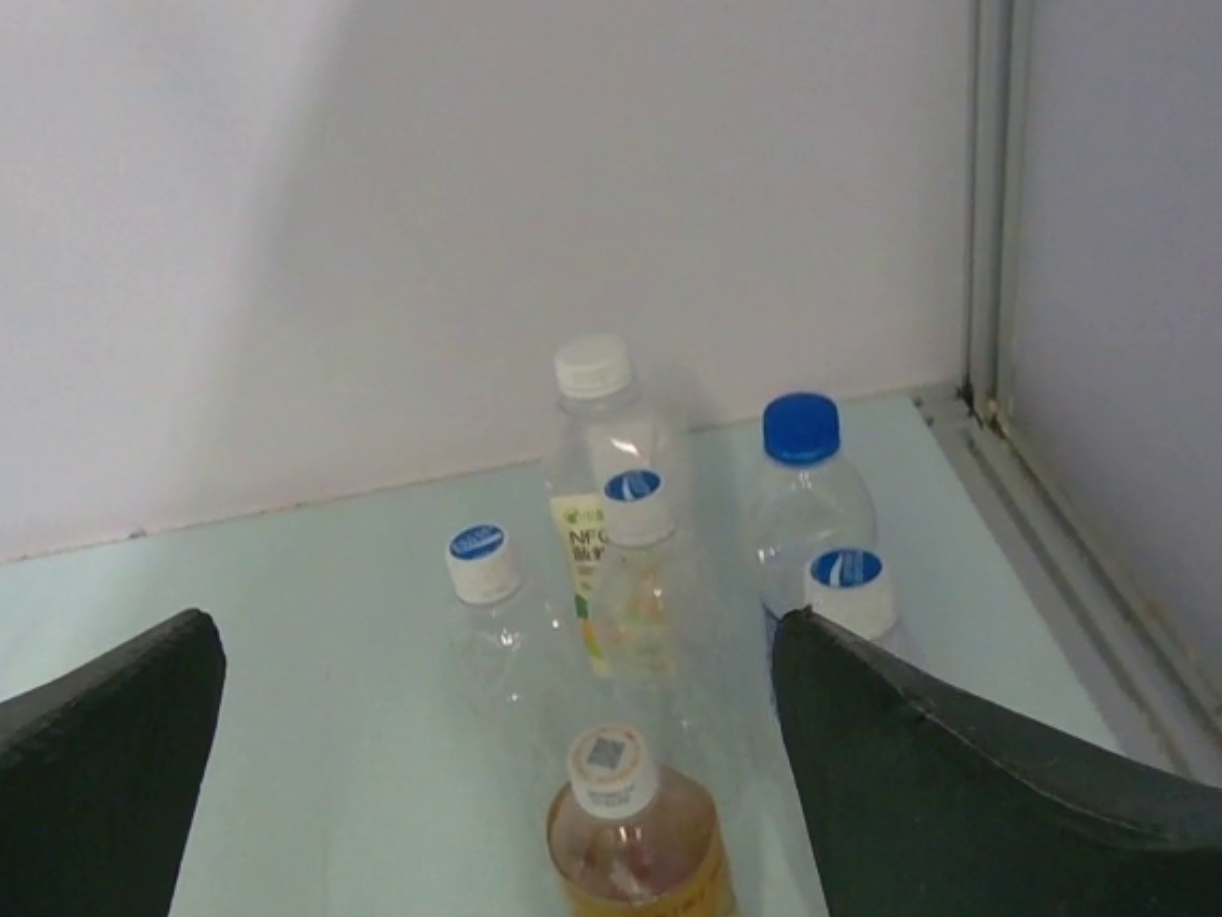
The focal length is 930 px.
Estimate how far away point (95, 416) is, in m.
0.87
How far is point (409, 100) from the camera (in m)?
0.70
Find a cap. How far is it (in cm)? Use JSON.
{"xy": [803, 414], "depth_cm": 37.6}
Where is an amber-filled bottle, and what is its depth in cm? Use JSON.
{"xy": [633, 816], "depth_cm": 32.4}
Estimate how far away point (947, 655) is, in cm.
55.2
